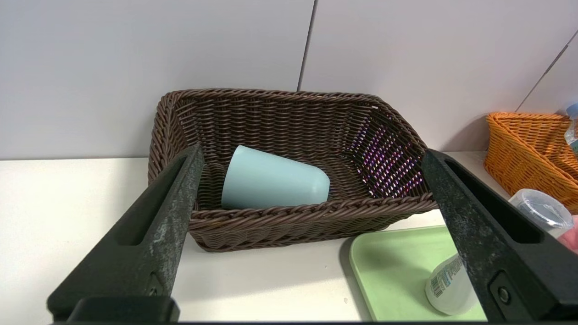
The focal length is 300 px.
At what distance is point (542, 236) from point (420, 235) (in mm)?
319

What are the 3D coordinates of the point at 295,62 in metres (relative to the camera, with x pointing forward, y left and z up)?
(0.362, -0.008, 0.123)

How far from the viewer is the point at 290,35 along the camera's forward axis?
340mm

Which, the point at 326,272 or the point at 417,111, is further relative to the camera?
the point at 417,111

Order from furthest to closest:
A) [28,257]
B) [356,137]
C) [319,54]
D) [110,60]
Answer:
[356,137]
[319,54]
[110,60]
[28,257]

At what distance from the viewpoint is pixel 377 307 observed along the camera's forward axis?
29.0 centimetres

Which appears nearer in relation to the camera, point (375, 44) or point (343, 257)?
point (343, 257)

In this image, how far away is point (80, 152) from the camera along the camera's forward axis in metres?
0.38

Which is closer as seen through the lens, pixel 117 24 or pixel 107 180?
pixel 117 24

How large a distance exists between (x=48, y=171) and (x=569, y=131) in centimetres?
81.5

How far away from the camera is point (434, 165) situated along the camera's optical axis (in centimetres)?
11.2

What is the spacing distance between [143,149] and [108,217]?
0.11 metres

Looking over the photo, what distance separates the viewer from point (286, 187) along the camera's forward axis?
11.62 inches

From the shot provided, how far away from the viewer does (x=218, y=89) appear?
358 millimetres

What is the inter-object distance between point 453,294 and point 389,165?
16.4 centimetres

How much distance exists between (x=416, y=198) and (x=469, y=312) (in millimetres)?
139

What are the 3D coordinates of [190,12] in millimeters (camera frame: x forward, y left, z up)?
(302, 101, 154)

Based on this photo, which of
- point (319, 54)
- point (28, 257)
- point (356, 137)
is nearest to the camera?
point (28, 257)

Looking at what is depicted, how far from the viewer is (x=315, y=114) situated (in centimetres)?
40.2

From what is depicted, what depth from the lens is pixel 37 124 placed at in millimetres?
343

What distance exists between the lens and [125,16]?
0.29 metres

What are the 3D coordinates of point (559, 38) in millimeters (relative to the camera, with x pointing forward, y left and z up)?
(425, -392, 179)

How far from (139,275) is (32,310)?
276 millimetres
